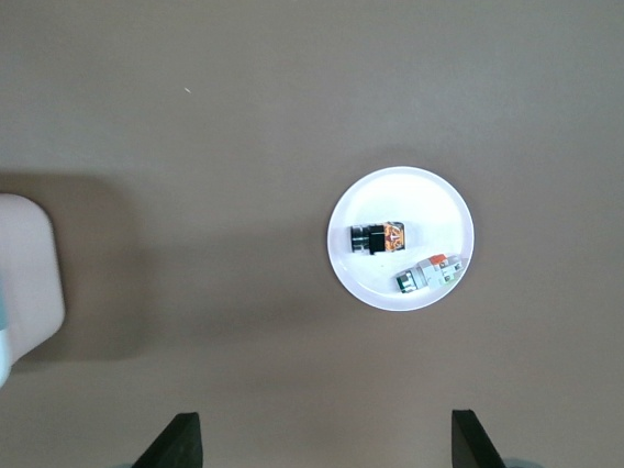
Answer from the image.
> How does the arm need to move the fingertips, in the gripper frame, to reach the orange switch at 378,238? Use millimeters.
45 millimeters to the right; 48 millimeters up; 375 millimeters forward
